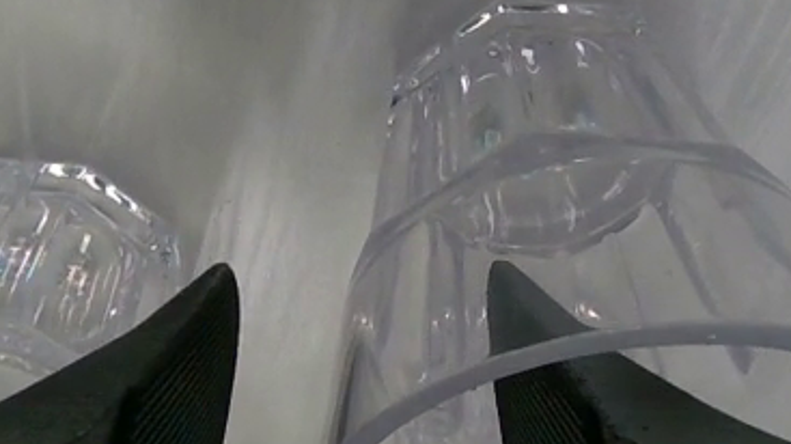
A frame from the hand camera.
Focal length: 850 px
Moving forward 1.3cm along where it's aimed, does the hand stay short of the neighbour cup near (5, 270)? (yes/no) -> yes
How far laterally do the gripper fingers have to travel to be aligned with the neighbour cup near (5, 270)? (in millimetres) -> 81mm left
